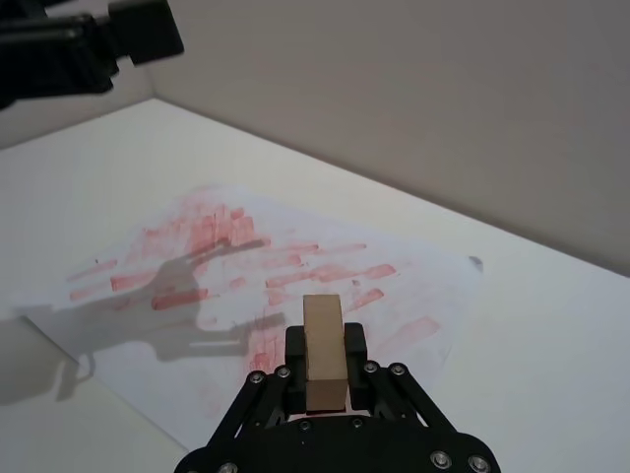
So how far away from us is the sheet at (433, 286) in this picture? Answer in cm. 27.6 centimetres.
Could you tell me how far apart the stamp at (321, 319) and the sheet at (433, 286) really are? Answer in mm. 134 millimetres.
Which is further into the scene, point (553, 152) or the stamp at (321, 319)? Point (553, 152).
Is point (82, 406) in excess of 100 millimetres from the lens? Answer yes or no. Yes.
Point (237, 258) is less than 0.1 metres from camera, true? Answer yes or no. No.
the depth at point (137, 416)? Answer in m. 0.219 metres.
